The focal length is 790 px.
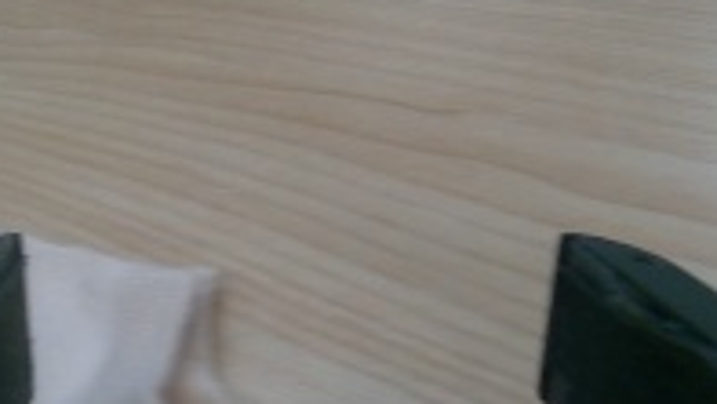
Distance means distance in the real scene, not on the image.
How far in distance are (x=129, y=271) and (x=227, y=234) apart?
1.19 inches

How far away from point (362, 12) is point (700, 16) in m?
0.10

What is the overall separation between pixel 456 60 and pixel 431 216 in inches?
2.42

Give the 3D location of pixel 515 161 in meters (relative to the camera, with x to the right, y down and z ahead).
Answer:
(0.038, -0.010, 0.207)

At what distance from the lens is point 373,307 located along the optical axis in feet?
0.59

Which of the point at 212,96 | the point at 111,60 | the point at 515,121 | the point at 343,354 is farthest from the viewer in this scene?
the point at 111,60

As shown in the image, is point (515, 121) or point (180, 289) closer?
point (180, 289)

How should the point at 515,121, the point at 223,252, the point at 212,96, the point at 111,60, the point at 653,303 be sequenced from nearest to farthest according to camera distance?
the point at 653,303 < the point at 223,252 < the point at 515,121 < the point at 212,96 < the point at 111,60

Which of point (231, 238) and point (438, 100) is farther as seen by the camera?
point (438, 100)

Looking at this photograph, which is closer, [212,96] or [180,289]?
[180,289]

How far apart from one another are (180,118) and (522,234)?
0.11 metres

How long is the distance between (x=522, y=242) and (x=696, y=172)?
0.145 ft

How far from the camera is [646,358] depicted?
8.3 cm

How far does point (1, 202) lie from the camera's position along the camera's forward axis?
21.8 centimetres

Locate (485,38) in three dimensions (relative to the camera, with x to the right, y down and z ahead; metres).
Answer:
(0.036, -0.048, 0.244)

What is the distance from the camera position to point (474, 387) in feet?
0.54

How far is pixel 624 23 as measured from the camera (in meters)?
0.24

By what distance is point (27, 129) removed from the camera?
241 millimetres

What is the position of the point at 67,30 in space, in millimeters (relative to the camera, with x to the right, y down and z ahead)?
(-106, -63, 278)

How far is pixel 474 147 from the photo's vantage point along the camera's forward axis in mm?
212

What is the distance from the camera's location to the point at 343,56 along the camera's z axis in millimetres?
246

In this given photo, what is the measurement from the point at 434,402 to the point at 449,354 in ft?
0.04

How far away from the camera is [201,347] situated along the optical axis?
0.577 ft
